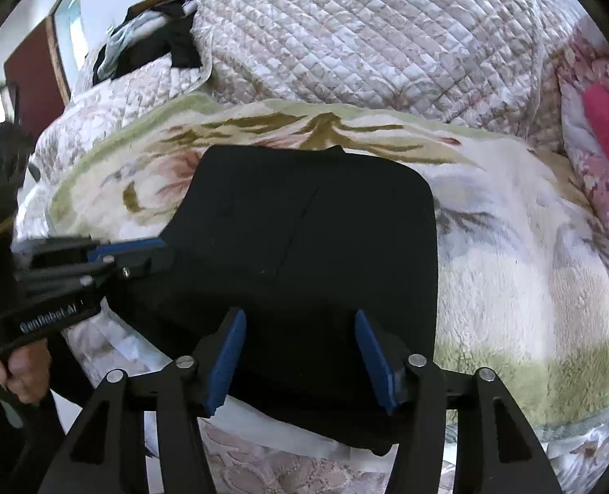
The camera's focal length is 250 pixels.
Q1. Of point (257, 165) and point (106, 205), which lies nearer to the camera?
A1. Point (257, 165)

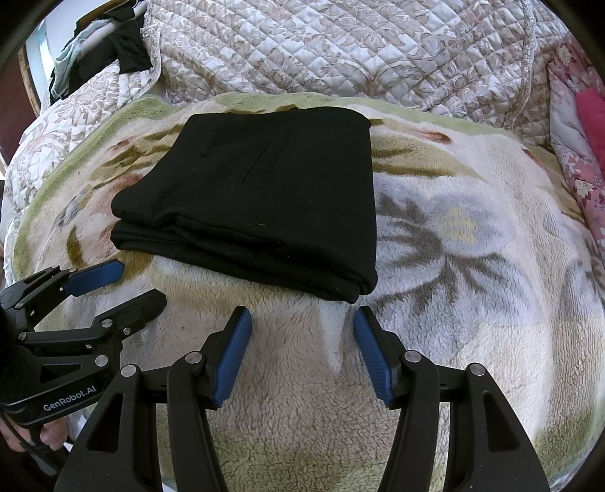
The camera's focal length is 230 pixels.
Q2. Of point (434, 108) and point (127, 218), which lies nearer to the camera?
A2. Point (127, 218)

